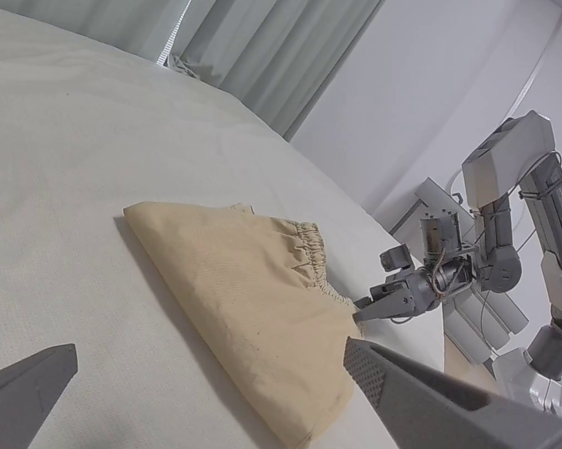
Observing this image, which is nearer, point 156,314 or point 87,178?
point 156,314

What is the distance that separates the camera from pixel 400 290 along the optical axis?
0.361 metres

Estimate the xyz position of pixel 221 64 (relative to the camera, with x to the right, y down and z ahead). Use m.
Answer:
(-0.288, -0.871, 1.400)

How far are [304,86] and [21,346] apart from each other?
220.8 cm

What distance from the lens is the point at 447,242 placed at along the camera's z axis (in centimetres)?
38.8

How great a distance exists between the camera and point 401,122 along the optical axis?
2140mm

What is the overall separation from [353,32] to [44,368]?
2401 mm

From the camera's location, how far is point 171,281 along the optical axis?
22.4cm

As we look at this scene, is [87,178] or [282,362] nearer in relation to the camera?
[282,362]

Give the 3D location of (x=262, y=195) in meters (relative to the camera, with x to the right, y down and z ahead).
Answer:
(-0.035, -0.055, 0.554)

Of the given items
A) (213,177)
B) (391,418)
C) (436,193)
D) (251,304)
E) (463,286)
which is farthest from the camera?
(436,193)

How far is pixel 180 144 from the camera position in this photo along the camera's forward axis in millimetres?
493

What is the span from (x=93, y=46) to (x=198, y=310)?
0.998m

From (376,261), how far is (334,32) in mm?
1783

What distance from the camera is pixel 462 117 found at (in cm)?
209.1

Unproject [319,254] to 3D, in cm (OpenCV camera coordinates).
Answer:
(5.1, 3.9, 39.0)

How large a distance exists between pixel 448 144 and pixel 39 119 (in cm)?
257.2

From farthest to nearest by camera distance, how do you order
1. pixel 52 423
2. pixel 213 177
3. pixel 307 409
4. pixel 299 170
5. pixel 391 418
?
pixel 299 170, pixel 213 177, pixel 307 409, pixel 52 423, pixel 391 418

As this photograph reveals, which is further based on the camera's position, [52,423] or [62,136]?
[62,136]

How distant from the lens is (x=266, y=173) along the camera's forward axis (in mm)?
690

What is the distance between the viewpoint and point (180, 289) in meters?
0.221

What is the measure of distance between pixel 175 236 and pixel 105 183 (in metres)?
0.118

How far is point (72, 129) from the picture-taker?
0.301 metres
